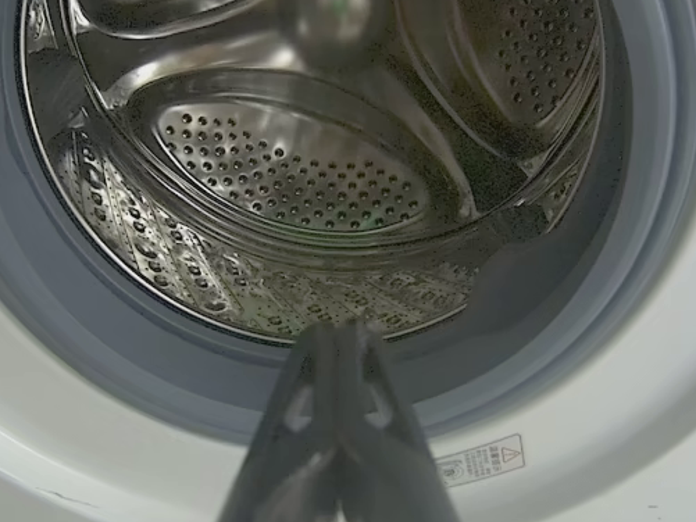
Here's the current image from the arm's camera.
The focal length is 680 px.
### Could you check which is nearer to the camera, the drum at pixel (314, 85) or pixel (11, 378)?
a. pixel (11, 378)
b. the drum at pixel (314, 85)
a. pixel (11, 378)

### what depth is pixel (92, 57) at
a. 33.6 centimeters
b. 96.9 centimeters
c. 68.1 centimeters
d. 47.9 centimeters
c. 68.1 centimeters

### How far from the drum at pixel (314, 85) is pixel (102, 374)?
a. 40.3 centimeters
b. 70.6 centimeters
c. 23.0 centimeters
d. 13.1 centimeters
a. 40.3 centimeters

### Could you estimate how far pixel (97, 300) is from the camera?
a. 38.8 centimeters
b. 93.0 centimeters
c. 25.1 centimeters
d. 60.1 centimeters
a. 38.8 centimeters

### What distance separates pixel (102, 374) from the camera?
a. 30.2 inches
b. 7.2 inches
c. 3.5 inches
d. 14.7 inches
d. 14.7 inches

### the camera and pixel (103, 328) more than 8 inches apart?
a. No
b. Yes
b. Yes

